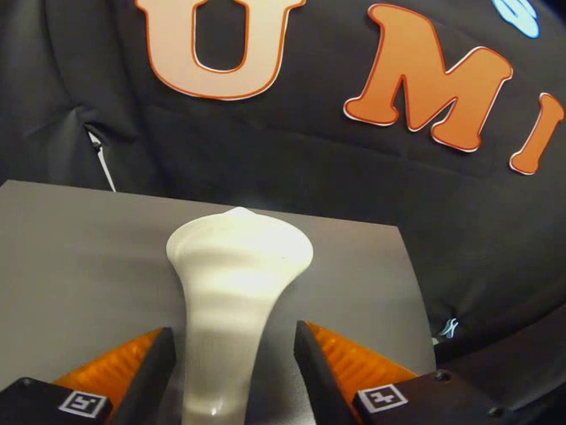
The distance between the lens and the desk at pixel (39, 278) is 7 inches.
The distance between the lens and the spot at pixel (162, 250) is 9 inches.
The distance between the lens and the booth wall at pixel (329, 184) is 28 inches.
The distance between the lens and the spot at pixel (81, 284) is 7 inches.
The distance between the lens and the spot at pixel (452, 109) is 19 inches.
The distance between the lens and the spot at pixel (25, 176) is 20 inches.
